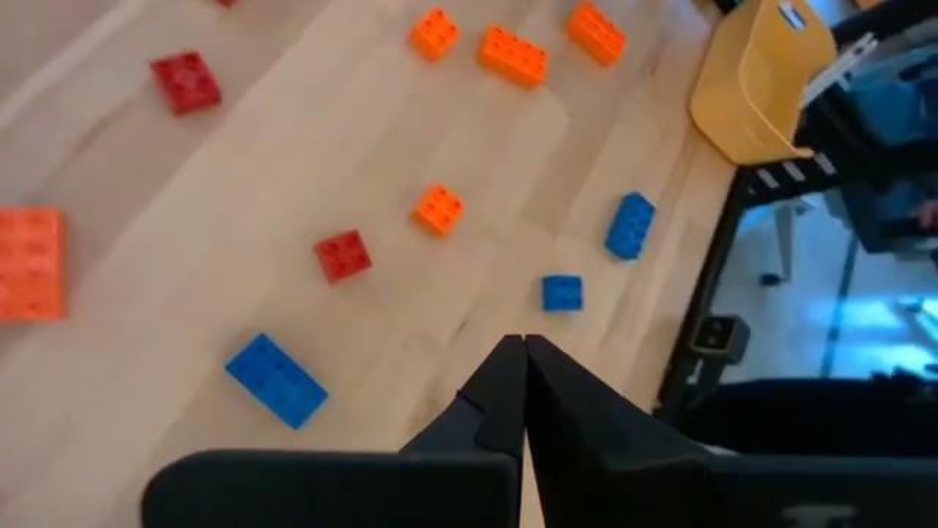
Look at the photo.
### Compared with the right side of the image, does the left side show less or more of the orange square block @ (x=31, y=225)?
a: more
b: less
a

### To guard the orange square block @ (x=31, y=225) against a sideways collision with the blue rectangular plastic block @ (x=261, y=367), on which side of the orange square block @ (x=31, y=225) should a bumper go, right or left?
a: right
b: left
a

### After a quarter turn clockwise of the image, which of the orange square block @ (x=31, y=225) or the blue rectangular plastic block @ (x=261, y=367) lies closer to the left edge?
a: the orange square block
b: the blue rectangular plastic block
b

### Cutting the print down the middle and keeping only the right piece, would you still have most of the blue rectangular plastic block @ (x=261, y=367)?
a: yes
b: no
b

